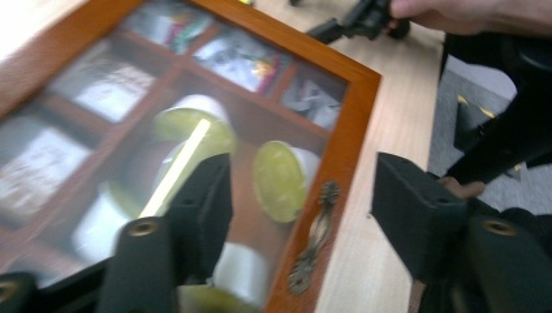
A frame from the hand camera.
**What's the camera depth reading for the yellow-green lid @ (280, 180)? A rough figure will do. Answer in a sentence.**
Seen from the camera, the yellow-green lid @ (280, 180) lies at a depth of 170 mm.

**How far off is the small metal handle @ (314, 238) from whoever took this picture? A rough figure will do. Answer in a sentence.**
The depth of the small metal handle @ (314, 238) is 145 mm.

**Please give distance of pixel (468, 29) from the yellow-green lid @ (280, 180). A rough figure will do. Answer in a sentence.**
In the real scene, pixel (468, 29) and the yellow-green lid @ (280, 180) are separated by 293 mm, point to point.

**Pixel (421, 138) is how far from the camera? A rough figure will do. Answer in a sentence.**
Measured from the camera, pixel (421, 138) is 291 mm away.

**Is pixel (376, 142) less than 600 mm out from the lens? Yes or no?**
Yes.

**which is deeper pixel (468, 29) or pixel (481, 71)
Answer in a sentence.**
Depth comparison of pixel (468, 29) and pixel (481, 71): the farther is pixel (481, 71).

